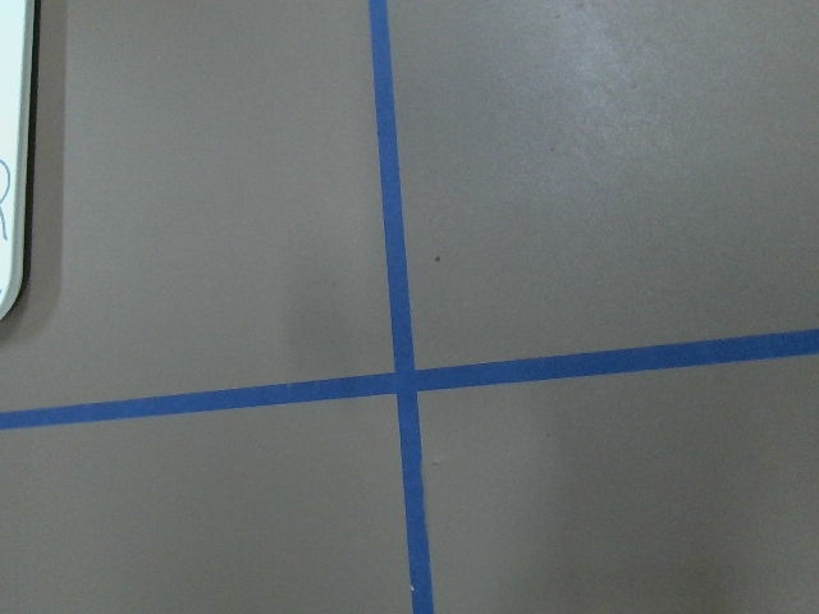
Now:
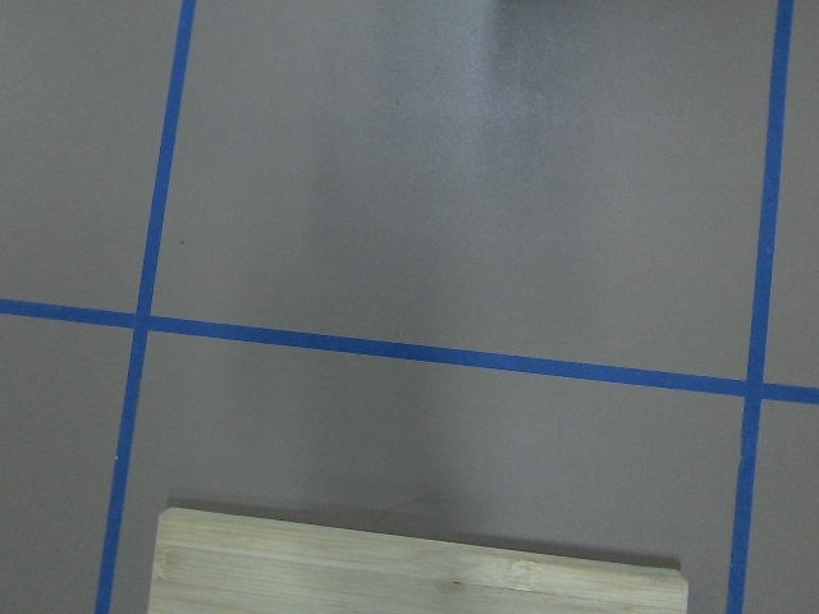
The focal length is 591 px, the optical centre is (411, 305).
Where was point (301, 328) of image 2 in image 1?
[644, 340]
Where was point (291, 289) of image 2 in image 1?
[612, 288]
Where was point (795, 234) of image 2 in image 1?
out of view
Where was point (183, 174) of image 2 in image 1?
[418, 173]
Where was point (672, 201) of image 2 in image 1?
out of view
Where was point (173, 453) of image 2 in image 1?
[494, 566]
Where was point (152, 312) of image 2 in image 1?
[417, 365]
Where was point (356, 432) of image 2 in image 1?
[785, 487]
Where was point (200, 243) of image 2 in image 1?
[462, 256]
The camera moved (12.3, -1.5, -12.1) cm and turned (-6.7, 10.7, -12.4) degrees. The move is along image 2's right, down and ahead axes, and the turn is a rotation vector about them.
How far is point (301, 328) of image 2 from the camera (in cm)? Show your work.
Match in image 1: (644, 340)
Lens distortion: small
Without the rotation = (644, 340) rotated by (6.7, -10.7, 12.4) degrees = (519, 306)
Disparity in x = 519 - 301 = 218 px
Pixels from centre = 519 - 411 = 108 px
Depth = (focal length · move right - pixels from centre · move ahead) / disparity = (591 · 12.3 - 108 · (-12.1)) / 218 = (7269.3 - (-1306.8)) / 218 = 8576.1 / 218 = 39.3 cm
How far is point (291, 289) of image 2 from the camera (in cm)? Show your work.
Match in image 1: (612, 288)
Lens distortion: small
Without the rotation = (612, 288) rotated by (6.7, -10.7, 12.4) degrees = (503, 251)
Disparity in x = 503 - 291 = 212 px
Pixels from centre = 503 - 411 = 92 px
Depth = (focal length · move right - pixels from centre · move ahead) / disparity = (591 · 12.3 - 92 · (-12.1)) / 212 = (7269.3 - (-1113.2)) / 212 = 8382.5 / 212 = 39.5 cm
